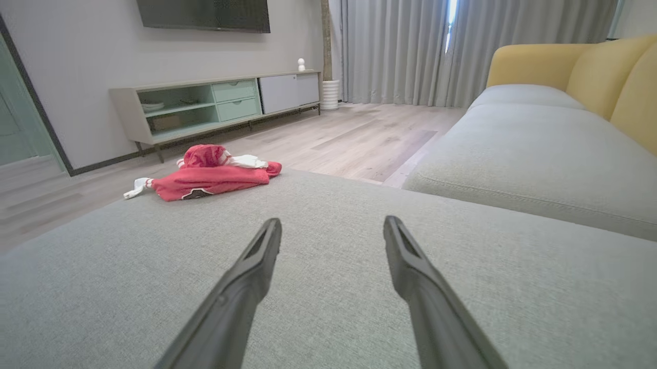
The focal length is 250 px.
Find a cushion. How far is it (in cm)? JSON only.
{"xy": [535, 159], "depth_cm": 54.6}
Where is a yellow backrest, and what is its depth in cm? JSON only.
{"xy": [605, 63], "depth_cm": 123.3}
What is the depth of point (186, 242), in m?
0.314
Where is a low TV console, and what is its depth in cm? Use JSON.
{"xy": [208, 104], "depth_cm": 200.6}
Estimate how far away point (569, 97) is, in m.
1.424
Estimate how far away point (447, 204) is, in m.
0.371
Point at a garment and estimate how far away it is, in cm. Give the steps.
Position in the image: (213, 173)
Edges: (195, 146), (205, 195)
Size in pixels = sqrt((205 - 195)^2 + (195 - 146)^2) = 50 px
Real size ≈ 8.2 cm
Depth = focal length * real size / size in pixels = 250 * 8.2 / 50 = 41.0 cm
